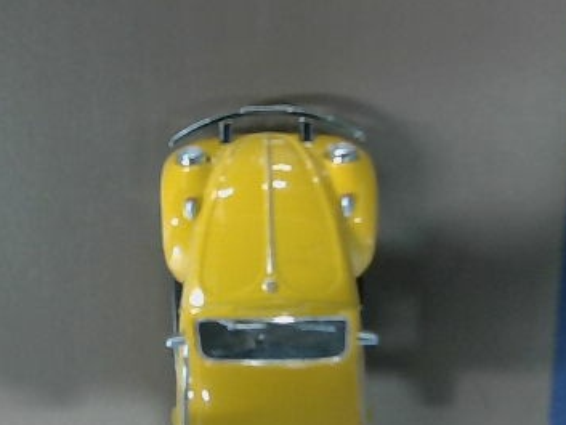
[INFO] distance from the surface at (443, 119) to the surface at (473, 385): 7 centimetres.
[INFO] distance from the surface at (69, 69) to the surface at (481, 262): 11 centimetres.
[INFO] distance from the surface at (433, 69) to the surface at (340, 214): 5 centimetres.
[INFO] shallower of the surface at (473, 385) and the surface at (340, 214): The surface at (340, 214).
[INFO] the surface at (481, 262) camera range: 19 centimetres.
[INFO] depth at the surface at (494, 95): 18 centimetres.
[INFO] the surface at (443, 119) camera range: 18 centimetres.
